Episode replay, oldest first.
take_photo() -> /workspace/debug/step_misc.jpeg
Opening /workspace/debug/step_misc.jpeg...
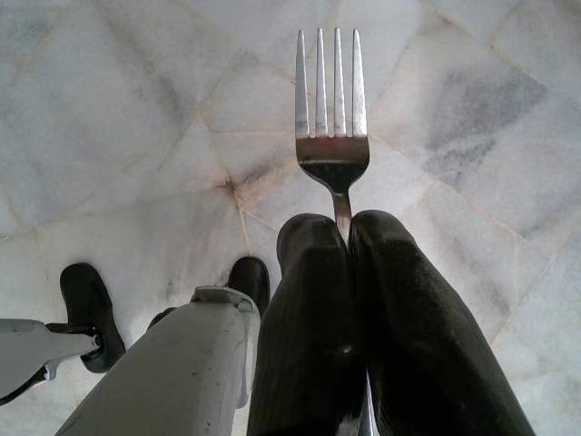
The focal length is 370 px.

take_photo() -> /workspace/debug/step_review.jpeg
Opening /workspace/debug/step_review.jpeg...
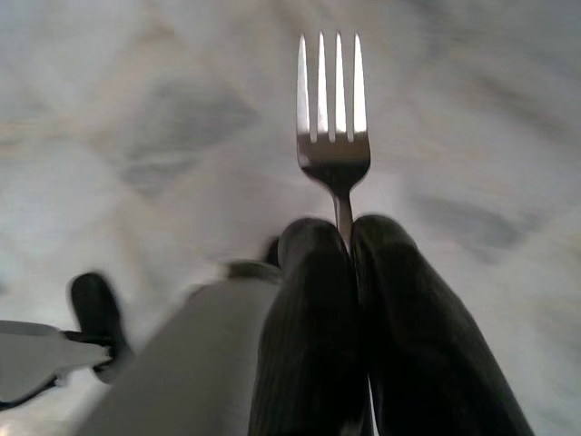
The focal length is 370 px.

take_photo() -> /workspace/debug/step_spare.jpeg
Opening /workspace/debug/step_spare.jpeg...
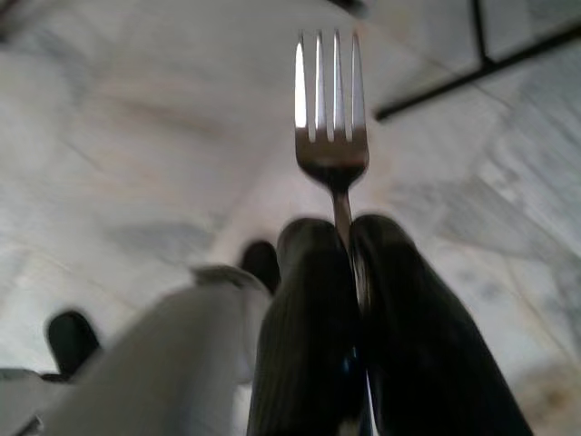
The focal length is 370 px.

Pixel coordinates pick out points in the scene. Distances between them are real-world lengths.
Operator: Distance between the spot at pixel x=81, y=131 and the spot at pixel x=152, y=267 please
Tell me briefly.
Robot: Approximately 26.9 cm.
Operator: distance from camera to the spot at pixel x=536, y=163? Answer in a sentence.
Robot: It's 65.9 cm away.
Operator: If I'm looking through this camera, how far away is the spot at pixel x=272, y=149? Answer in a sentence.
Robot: Its depth is about 63.4 cm.
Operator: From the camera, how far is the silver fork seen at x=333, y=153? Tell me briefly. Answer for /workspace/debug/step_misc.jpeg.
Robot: Maybe 11.7 cm.
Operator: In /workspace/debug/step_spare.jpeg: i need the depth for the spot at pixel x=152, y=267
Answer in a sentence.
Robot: I'd say 63.4 cm.
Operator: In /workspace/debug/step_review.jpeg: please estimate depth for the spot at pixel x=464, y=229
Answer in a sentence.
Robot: The spot at pixel x=464, y=229 sits about 62.1 cm away.
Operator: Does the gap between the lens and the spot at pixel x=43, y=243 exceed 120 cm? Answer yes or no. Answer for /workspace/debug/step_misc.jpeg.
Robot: No.
